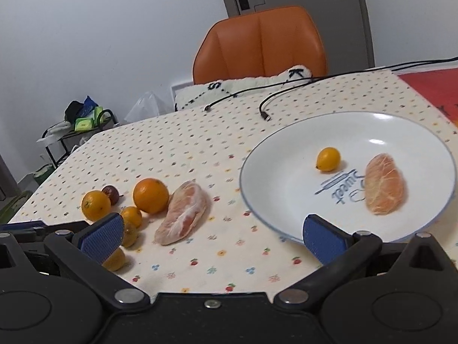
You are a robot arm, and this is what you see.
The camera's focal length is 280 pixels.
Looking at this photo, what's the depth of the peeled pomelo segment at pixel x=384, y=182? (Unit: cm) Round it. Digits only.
21
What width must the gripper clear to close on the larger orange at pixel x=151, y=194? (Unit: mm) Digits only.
41
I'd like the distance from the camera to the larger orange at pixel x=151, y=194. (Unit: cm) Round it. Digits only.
30
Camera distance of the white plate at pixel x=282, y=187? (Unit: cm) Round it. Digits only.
28
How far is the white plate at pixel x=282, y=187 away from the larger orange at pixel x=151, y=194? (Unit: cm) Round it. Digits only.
14
